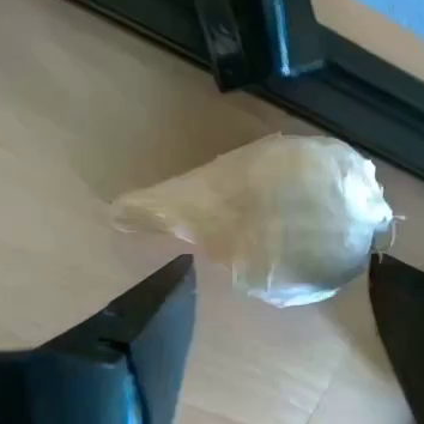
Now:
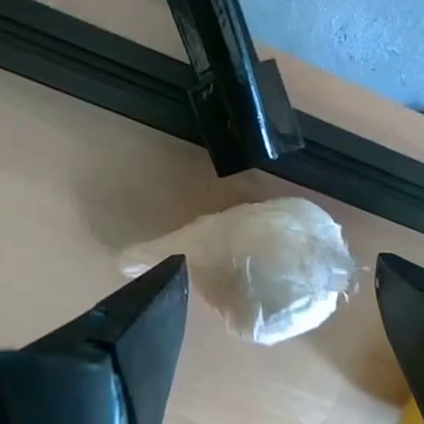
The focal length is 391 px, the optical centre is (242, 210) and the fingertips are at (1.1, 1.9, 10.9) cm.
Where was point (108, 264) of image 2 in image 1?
[102, 212]
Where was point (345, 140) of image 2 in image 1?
[373, 67]
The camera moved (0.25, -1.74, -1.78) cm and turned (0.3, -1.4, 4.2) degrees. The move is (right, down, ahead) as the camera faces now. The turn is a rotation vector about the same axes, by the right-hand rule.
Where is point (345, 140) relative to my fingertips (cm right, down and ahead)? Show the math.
Same point in image 1: (373, 67)
Lens distortion: small
With the camera's turn undone = (373, 67) rotated by (-0.3, 1.4, -4.2) degrees = (373, 59)
Parallax in y = 59 - 140 = -81 px
Pixels from centre = 59 - 210 = -151 px
Depth = (focal length * move down - pixels from centre * move ahead) / parallax = (391 * (-1.74) - (-151) * (-1.78)) / (-81) = (-680.34 - 268.78) / (-81) = -949.12 / (-81) = 11.7 cm
Right of the camera = (x - centre x) * depth / focal length = (345 - 242) * 11.7 / 391 = 3.1 cm
Down from the camera = (y - centre y) * depth / focal length = (140 - 210) * 11.7 / 391 = -2.1 cm
From the fingertips = (right, down, depth) - fingertips = (3.1, -2.1, 11.7) - (1.1, 1.9, 10.9) = (2.0, -4.0, 0.8) cm
Would closing now pinch that exact spot? no
